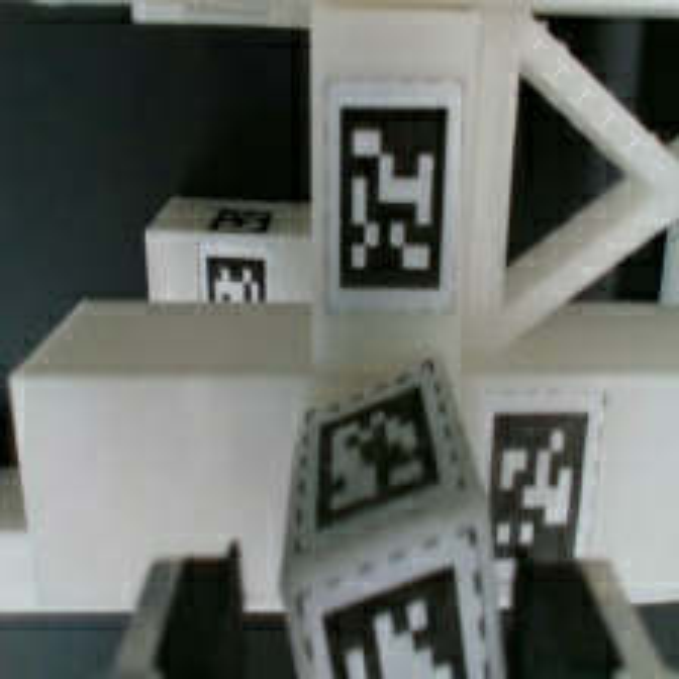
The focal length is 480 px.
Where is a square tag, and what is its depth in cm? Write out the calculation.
Pixel: (392, 147)
Endpoints: (328, 197), (459, 197)
Apparent size = 459 - 328 = 131 px
Real size: about 2.4 cm
Distance from the camera = focal length * real size / apparent size = 480 * 2.4 / 131 = 8.8 cm
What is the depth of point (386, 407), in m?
0.088
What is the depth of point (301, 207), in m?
0.184
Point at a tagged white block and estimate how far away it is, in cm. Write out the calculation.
Pixel: (386, 568)
Endpoints: (286, 540), (485, 518)
Apparent size = sqrt((485 - 286)^2 + (540 - 518)^2) = 200 px
Real size: about 2.9 cm
Distance from the camera = focal length * real size / apparent size = 480 * 2.9 / 200 = 7.0 cm
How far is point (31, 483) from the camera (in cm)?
9.8
